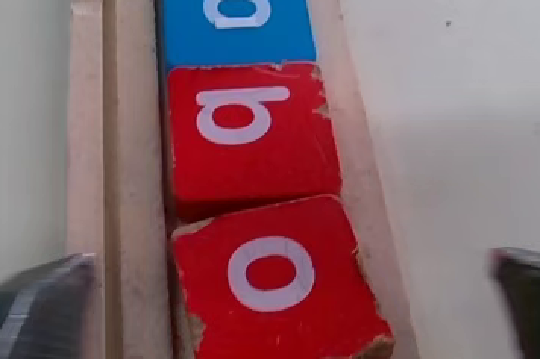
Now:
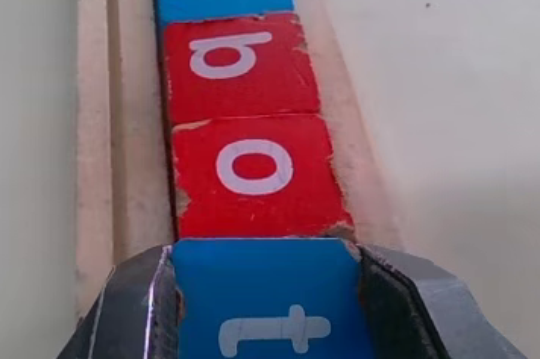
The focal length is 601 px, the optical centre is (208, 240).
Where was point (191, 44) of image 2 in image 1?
[199, 97]
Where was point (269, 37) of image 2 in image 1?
[287, 93]
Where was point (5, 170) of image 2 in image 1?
out of view
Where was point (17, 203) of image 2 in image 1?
out of view
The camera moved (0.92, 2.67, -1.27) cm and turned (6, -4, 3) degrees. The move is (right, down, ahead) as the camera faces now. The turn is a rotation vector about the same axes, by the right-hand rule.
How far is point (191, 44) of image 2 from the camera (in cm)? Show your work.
Match in image 1: (199, 97)
Lens distortion: small
Corrected for the turn = (199, 97) rotated by (-6, 4, -3) degrees = (235, 162)
Parallax in y = 162 - 44 = 118 px
Pixels from centre = 162 - 240 = -78 px
Depth = (focal length * move down - pixels from centre * move ahead) / parallax = (601 * 2.67 - (-78) * (-1.27)) / 118 = (1604.67 - 99.06) / 118 = 1505.61 / 118 = 12.8 cm
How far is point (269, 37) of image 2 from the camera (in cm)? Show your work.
Match in image 1: (287, 93)
Lens distortion: small
Corrected for the turn = (287, 93) rotated by (-6, 4, -3) degrees = (322, 152)
Parallax in y = 152 - 37 = 115 px
Pixels from centre = 152 - 240 = -88 px
Depth = (focal length * move down - pixels from centre * move ahead) / parallax = (601 * 2.67 - (-88) * (-1.27)) / 115 = (1604.67 - 111.76) / 115 = 1492.91 / 115 = 13.0 cm
